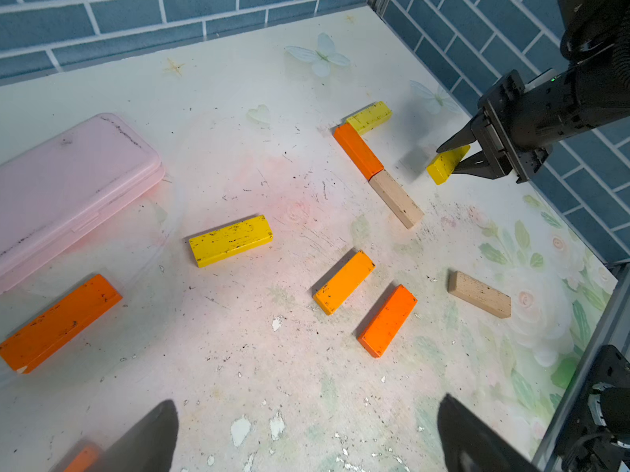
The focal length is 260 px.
1. In the camera on the hand, the pink case @ (44, 196) is how much up or down from the gripper center line?
up: 1.9 centimeters
2. Which of the loose yellow block @ (230, 241) and the tan block @ (395, 198) is closer to the fingertips?
the loose yellow block
3. fingers to the amber block @ (343, 282) how far
about 22.3 centimeters
4. Relative to my fingertips, how far to the side is the pink case @ (44, 196)?
left: 24.7 centimeters
5. How far forward is the pink case @ (44, 196), measured from the fingertips along where the gripper points?
about 18.3 centimeters
